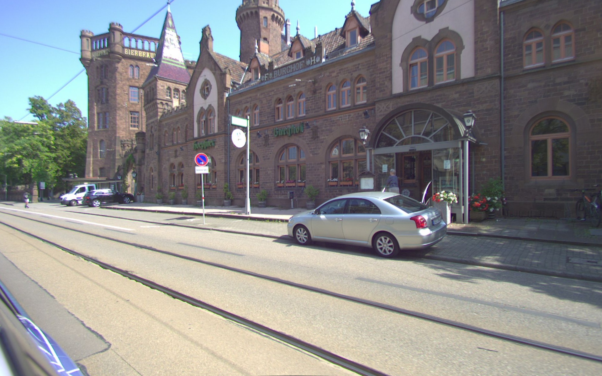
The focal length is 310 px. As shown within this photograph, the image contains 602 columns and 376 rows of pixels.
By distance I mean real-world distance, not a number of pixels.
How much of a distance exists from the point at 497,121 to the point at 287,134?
1086 cm

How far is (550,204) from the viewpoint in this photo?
36.2ft

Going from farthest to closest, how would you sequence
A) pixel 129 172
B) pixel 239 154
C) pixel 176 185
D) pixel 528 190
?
1. pixel 129 172
2. pixel 176 185
3. pixel 239 154
4. pixel 528 190

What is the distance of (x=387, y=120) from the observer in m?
12.6

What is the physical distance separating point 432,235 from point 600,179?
7.91 metres

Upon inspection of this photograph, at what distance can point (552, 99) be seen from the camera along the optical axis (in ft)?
36.3

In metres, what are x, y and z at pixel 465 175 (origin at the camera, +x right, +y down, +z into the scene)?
(5.64, -0.38, 10.45)

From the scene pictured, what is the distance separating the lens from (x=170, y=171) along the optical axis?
29.1 metres

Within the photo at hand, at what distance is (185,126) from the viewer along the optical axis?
27.1 m

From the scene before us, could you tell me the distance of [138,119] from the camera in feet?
142

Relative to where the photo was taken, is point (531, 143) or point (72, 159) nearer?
point (531, 143)

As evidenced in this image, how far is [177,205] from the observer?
90.1ft

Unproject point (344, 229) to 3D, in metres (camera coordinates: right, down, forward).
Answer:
(1.24, 1.07, 8.16)

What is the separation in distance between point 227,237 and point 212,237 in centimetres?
50

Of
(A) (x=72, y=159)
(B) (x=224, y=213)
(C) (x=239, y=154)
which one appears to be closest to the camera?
(B) (x=224, y=213)

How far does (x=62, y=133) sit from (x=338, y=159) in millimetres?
70970

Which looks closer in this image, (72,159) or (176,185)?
(176,185)

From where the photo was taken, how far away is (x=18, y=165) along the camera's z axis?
6082cm

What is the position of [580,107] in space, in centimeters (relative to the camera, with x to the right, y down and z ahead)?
(958, -259, 1053)

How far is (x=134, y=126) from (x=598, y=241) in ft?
156

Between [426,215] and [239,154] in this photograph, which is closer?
[426,215]

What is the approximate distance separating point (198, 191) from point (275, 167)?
7553mm

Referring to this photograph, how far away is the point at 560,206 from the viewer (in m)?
10.8
